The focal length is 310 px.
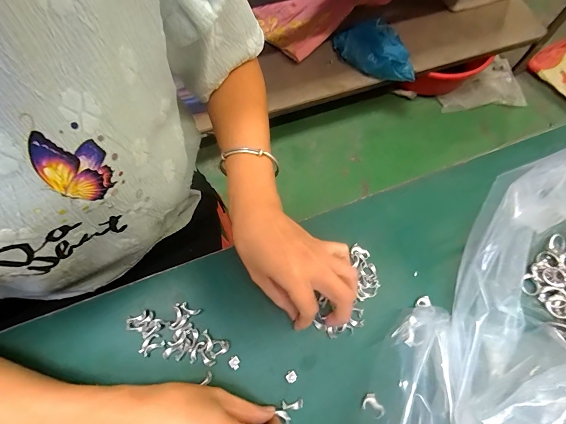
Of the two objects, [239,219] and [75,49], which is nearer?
[75,49]

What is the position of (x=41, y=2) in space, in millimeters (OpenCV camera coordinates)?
(-120, -104, 153)

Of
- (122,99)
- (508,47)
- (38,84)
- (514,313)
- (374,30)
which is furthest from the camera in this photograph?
(508,47)

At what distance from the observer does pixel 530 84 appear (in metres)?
1.267

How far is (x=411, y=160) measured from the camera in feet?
3.986

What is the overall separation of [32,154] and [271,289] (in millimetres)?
198

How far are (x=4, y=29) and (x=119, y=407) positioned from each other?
228mm

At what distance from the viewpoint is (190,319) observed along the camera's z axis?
29.4 cm

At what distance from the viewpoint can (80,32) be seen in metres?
0.166

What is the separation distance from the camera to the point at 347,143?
47.82 inches

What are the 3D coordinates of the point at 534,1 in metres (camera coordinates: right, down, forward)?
(1.136, -0.953, 1.395)

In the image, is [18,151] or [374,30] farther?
[374,30]

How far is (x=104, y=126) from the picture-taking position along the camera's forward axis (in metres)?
0.189

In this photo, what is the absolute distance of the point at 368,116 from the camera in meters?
1.256

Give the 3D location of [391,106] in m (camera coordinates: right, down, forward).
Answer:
(0.444, -0.431, 1.259)

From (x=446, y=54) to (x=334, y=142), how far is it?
18.87 inches

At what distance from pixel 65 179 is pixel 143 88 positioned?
83mm

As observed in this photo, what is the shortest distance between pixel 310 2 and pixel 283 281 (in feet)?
3.863

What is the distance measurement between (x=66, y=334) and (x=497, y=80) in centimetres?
159.4

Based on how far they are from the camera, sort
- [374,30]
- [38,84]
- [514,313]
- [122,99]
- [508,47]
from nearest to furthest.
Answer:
[38,84]
[122,99]
[514,313]
[374,30]
[508,47]

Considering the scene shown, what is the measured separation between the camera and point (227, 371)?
0.915ft

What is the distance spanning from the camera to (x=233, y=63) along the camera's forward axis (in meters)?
0.321

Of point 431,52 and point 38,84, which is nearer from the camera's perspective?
point 38,84
